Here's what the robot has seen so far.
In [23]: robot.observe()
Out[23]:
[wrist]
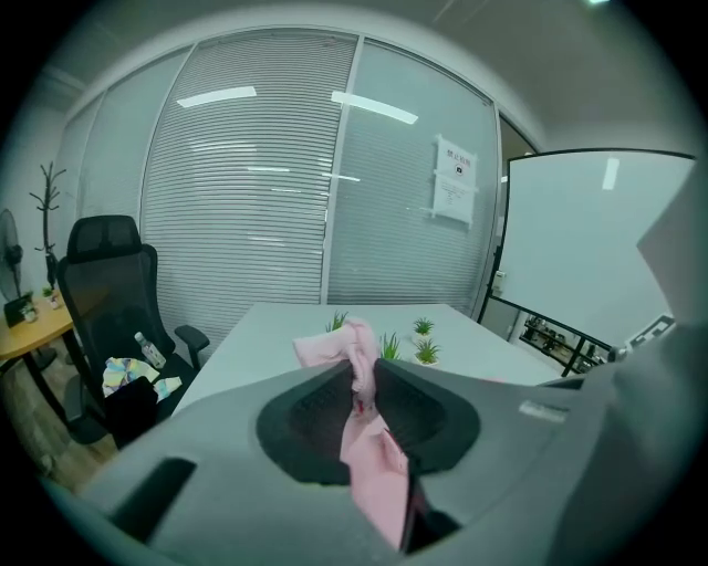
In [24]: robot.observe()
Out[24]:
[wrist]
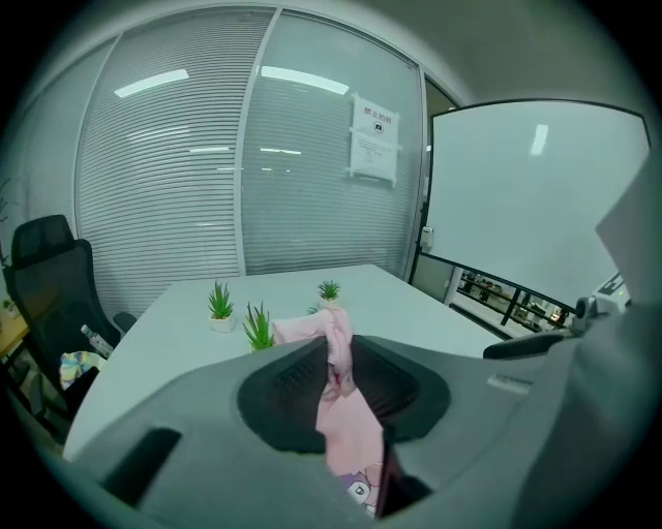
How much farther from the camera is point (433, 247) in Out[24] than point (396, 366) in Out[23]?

743 millimeters

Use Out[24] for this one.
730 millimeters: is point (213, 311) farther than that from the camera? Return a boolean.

False

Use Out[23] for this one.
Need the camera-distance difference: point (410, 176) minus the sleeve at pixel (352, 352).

657 millimeters

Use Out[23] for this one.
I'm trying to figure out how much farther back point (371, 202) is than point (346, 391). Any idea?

668 millimeters

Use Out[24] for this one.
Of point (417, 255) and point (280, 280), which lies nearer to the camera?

Point (280, 280)

